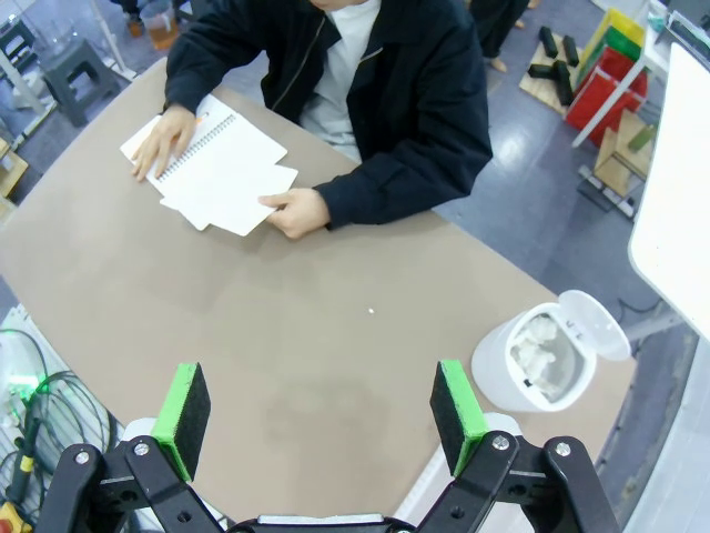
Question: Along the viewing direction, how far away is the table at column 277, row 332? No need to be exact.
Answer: Approximately 0.60 meters.

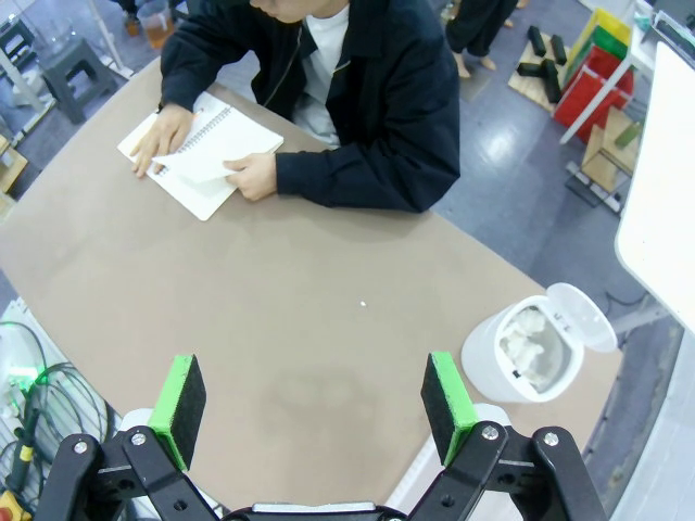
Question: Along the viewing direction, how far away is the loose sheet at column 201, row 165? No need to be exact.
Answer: Approximately 0.68 meters.

